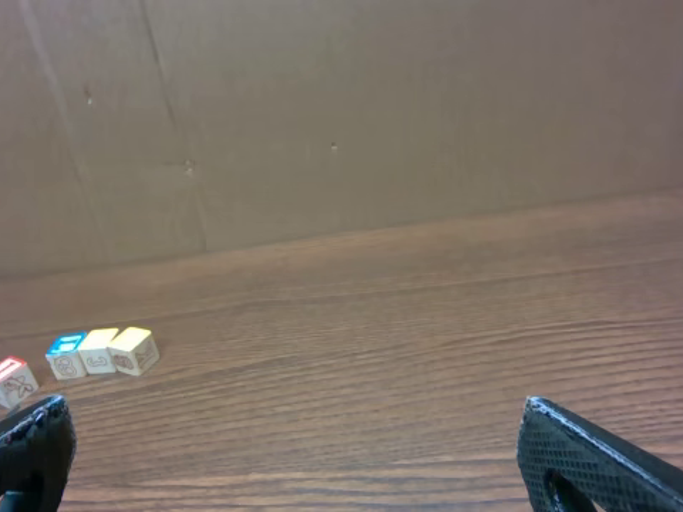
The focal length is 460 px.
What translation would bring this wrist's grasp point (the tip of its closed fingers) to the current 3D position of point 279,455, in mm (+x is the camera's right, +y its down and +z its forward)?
(-33, 103, 219)

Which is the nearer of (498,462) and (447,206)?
(498,462)

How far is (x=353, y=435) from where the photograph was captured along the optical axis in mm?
323

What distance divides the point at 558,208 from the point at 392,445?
1.392ft

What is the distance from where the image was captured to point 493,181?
1.985 feet

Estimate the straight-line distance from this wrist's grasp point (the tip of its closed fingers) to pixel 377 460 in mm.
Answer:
233

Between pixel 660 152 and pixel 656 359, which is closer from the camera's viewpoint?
pixel 656 359

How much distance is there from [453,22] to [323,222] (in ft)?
0.914

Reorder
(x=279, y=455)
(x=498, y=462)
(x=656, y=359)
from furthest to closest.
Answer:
(x=656, y=359) → (x=279, y=455) → (x=498, y=462)

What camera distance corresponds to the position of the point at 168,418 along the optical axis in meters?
0.354

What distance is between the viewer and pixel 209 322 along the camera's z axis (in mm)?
472

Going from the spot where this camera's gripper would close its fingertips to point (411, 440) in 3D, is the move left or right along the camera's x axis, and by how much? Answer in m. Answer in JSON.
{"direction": "right", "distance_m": 0.056}

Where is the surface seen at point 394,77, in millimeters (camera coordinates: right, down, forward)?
(60, -207, 542)

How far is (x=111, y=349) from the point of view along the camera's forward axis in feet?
1.308

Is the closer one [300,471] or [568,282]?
[300,471]

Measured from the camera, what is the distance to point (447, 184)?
605mm

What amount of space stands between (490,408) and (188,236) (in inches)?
17.73

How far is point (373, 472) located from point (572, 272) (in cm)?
29.8

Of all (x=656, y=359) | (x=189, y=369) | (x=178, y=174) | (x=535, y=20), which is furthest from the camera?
(x=178, y=174)

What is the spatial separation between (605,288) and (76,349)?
1.605 ft

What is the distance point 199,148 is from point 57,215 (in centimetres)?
23.2

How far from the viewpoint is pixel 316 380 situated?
0.377 m

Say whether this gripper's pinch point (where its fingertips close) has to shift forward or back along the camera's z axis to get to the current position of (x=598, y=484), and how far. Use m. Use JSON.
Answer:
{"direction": "back", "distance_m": 0.018}

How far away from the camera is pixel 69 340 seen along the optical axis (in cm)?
41.2

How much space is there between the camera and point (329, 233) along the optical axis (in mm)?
630

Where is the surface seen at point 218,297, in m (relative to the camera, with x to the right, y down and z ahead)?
(-0.141, 0.048, 0.516)

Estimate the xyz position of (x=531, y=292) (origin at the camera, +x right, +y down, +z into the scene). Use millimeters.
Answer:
(176, 34, 453)
